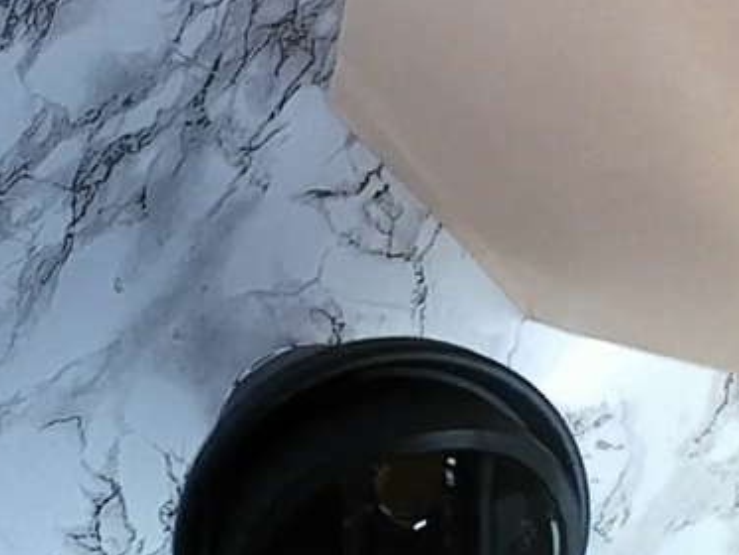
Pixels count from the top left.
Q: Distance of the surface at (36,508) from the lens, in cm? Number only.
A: 22.2
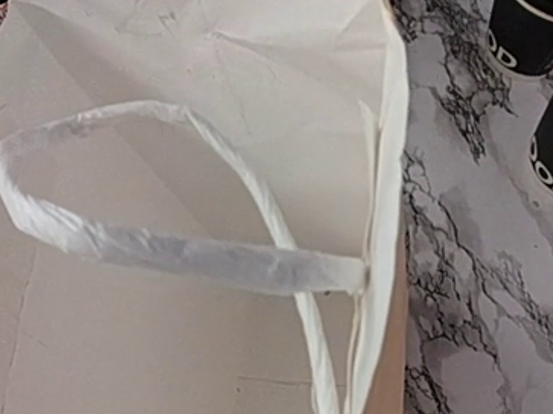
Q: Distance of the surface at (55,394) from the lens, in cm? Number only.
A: 14.0
